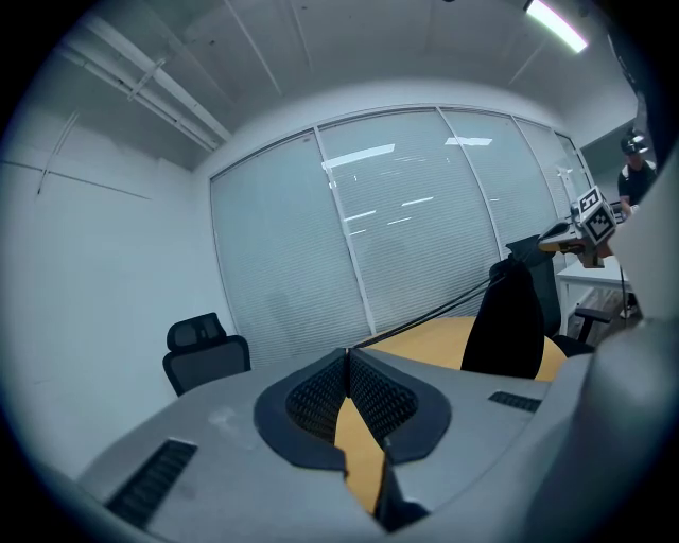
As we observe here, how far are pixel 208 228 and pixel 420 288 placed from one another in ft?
5.62

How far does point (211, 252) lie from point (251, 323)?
674 mm

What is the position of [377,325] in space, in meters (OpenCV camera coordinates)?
(0.240, 0.360, 1.018)

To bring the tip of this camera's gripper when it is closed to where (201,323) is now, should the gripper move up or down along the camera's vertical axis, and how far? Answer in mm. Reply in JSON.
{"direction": "down", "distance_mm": 230}

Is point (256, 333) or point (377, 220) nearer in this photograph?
point (377, 220)

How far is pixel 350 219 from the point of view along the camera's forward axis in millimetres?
1021

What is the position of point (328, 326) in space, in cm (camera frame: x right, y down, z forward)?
(-8.6, 37.6, 105.4)

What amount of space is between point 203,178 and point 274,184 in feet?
2.75

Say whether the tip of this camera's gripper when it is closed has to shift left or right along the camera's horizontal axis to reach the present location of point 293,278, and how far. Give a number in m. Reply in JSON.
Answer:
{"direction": "left", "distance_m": 0.334}

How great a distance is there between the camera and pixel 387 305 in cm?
100.7

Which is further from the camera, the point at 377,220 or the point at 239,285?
the point at 239,285

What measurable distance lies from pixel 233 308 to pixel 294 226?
810 millimetres

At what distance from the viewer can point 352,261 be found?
40.36 inches

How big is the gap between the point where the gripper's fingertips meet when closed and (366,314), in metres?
0.95

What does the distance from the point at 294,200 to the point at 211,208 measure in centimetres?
80.4

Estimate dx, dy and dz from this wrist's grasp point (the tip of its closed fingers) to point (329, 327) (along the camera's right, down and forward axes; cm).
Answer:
(-8.7, 33.0, 94.3)

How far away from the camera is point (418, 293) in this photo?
980 mm

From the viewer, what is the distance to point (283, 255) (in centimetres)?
107.3

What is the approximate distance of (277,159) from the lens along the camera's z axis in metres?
1.07

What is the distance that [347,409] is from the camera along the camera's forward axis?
42.5cm

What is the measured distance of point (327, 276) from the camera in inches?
41.22

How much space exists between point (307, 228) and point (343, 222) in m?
0.25

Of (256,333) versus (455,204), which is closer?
(455,204)

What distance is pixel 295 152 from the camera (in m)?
1.05

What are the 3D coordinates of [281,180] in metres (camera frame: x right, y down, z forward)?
(-0.443, -0.676, 1.064)
